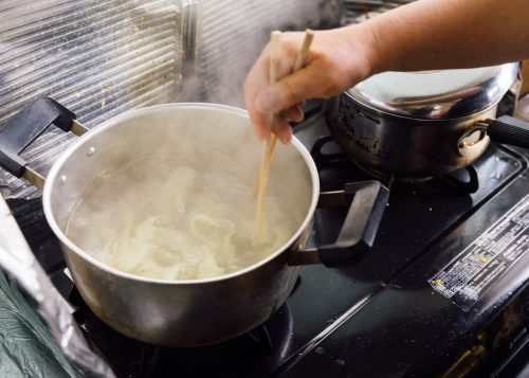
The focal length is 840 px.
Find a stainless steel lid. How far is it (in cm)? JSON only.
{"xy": [435, 92], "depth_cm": 89.7}
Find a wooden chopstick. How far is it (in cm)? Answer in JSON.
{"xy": [271, 136], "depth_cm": 74.7}
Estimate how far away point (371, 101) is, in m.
0.908
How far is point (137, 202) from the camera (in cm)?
88.1
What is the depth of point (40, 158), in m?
0.878
